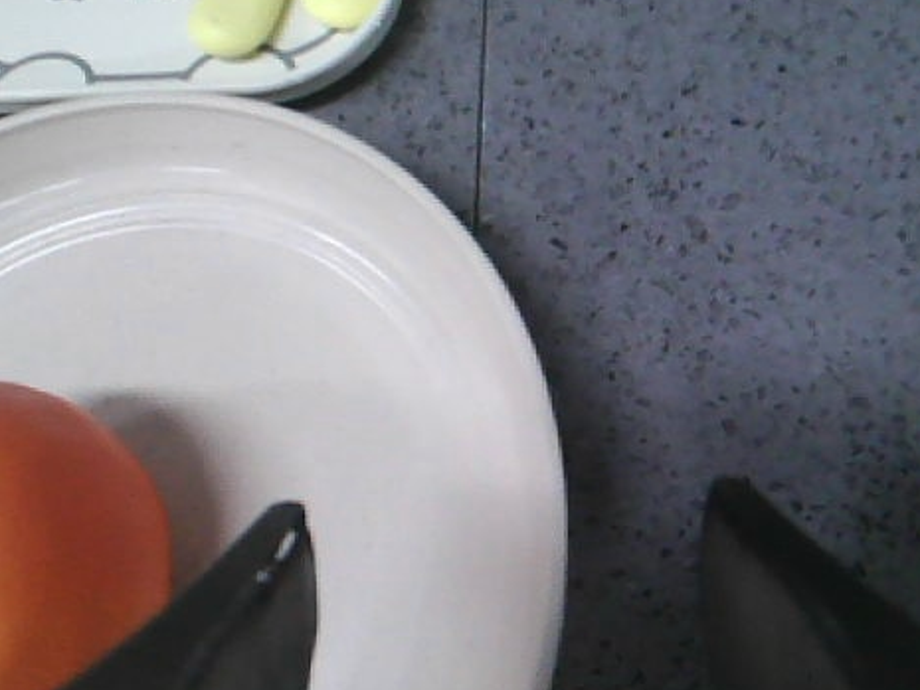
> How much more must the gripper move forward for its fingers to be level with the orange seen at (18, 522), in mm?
Approx. 35 mm.
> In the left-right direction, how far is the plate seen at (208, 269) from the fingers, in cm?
That's 6.7 cm left.
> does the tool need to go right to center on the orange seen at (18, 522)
no
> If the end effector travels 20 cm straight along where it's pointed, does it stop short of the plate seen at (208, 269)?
no
